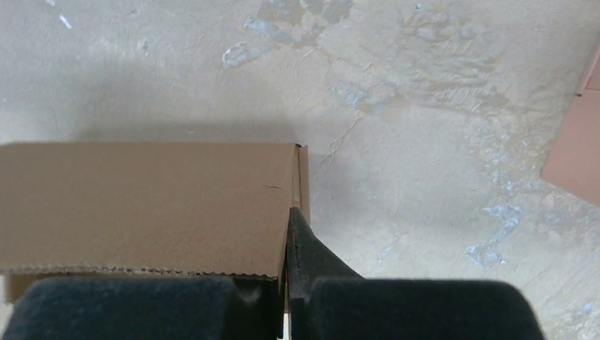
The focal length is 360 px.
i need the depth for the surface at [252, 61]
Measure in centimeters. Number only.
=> 24.3
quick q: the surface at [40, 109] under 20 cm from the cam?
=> no
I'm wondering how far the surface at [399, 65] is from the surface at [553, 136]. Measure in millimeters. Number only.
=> 128
